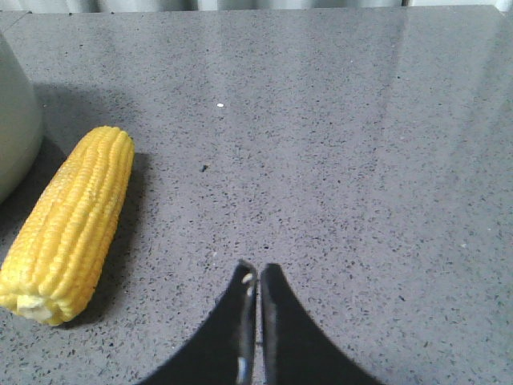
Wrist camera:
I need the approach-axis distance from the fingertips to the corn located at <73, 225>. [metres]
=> 0.11 metres
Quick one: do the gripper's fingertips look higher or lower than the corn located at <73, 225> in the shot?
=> lower
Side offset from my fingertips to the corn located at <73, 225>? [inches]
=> left: 4 inches
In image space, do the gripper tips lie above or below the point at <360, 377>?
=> above
